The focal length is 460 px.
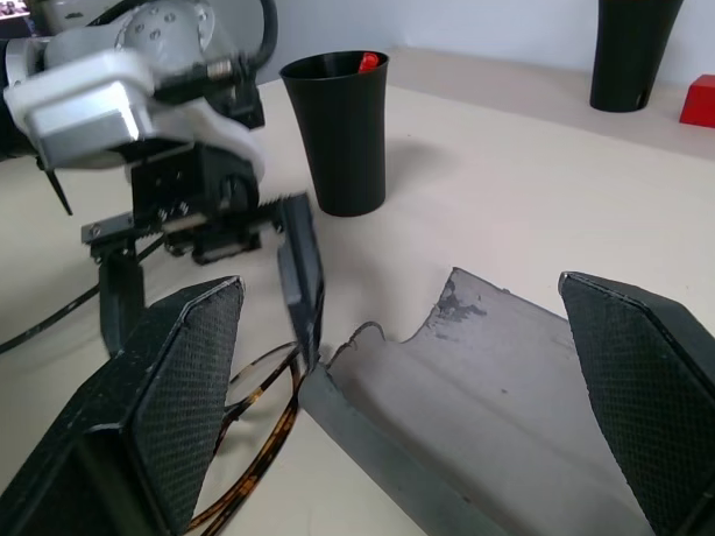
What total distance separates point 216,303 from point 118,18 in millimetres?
225

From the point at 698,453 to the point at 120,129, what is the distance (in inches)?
6.32

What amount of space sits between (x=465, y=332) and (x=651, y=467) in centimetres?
19.4

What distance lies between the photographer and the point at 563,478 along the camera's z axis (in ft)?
0.623

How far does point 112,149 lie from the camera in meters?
0.152

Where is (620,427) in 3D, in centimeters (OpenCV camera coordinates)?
(4.5, 2.7, 7.8)

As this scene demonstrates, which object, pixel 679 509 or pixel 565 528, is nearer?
pixel 679 509

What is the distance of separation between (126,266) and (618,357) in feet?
0.691

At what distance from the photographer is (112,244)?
0.706 feet

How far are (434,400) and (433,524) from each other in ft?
0.205

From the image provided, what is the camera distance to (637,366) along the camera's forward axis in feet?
0.239

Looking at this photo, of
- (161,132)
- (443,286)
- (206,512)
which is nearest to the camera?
(161,132)

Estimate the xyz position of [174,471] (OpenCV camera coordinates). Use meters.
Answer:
(-0.027, 0.029, 0.066)

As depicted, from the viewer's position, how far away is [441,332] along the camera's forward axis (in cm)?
26.5

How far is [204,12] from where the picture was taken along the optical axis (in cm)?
23.2

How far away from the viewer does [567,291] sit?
0.099 metres

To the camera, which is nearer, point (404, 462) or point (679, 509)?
point (679, 509)

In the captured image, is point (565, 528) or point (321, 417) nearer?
point (565, 528)

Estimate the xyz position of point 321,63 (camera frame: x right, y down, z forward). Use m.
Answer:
(-0.028, -0.164, 0.365)

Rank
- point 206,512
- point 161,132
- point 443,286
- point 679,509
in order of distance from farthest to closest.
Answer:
1. point 443,286
2. point 206,512
3. point 161,132
4. point 679,509

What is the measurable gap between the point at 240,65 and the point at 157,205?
0.080 meters

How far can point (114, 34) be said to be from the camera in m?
0.227

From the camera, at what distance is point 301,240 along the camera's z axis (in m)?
0.202
